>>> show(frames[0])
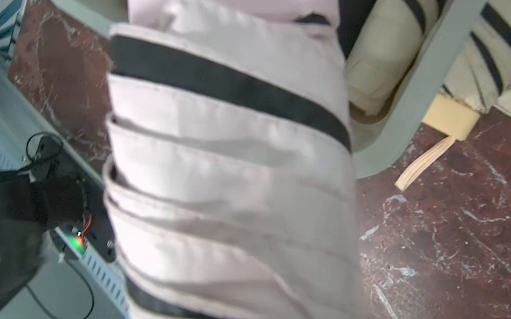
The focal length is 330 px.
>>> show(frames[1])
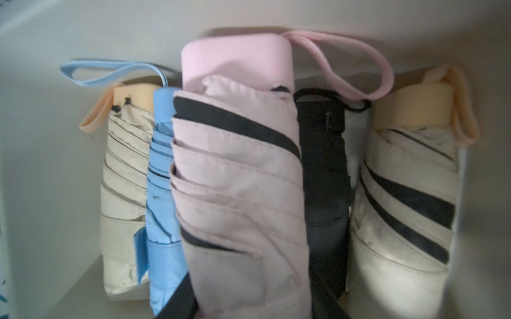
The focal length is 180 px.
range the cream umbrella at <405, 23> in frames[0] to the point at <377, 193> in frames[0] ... 14.4 cm
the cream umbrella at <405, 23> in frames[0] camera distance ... 22.8 cm
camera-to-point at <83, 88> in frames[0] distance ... 46.9 cm
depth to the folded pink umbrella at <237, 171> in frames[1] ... 6.1 cm
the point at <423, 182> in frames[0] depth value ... 29.3 cm
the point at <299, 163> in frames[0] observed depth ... 6.6 cm
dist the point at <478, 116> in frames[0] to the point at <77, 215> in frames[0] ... 47.4 cm
